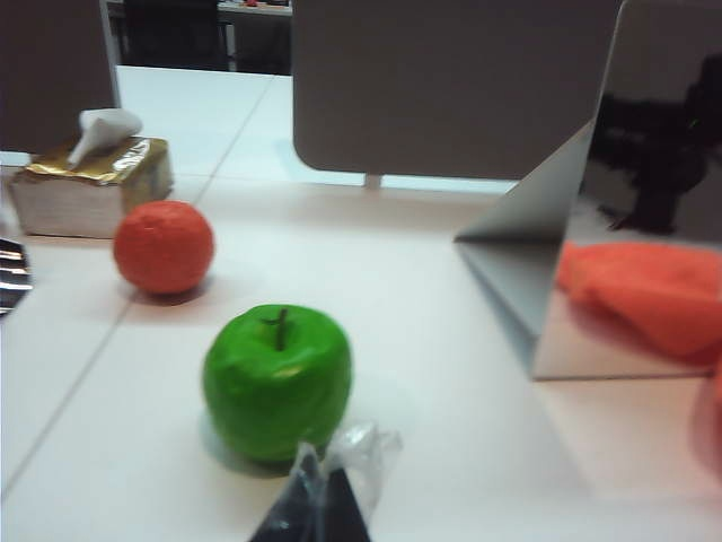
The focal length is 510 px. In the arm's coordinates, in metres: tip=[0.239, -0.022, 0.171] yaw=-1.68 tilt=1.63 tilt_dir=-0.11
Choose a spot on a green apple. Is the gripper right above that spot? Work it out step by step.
Green apple: pixel (279, 381)
Going straight down, the gripper lands: below the picture
Gap right in the picture ≈ -0.031 m
Gap up in the picture ≈ 0.127 m
Picture right, in the arm's axes = (cos(yaw), sin(yaw)) = (cos(-1.68), sin(-1.68)) = (-0.109, -0.994)
Picture up, in the arm's axes = (-sin(yaw), cos(yaw)) = (0.994, -0.109)
Move = gap right * picture right + gap up * picture up = -0.031 * (-0.109, -0.994) + 0.127 * (0.994, -0.109) = (0.130, 0.017) m
New position = tip + move = (0.239, -0.022) + (0.130, 0.017) = (0.369, -0.005) m
Distance to move = sqrt(0.130^2 + 0.017^2) = 0.131 m
Lined up (within 0.02 m)? 0.131 >= 0.02, so no
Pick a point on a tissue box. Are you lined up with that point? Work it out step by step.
Tissue box: pixel (91, 186)
Going straight down, the gripper lands: below the picture
Gap right in the picture ≈ -0.239 m
Gap up in the picture ≈ 0.373 m
Picture right, in the arm's axes = (cos(yaw), sin(yaw)) = (cos(-1.68), sin(-1.68)) = (-0.109, -0.994)
Picture up, in the arm's axes = (-sin(yaw), cos(yaw)) = (0.994, -0.109)
Move = gap right * picture right + gap up * picture up = -0.239 * (-0.109, -0.994) + 0.373 * (0.994, -0.109) = (0.397, 0.197) m
New position = tip + move = (0.239, -0.022) + (0.397, 0.197) = (0.636, 0.175) m
Distance to move = sqrt(0.397^2 + 0.197^2) = 0.443 m
Lined up (within 0.02 m)? 0.443 >= 0.02, so no
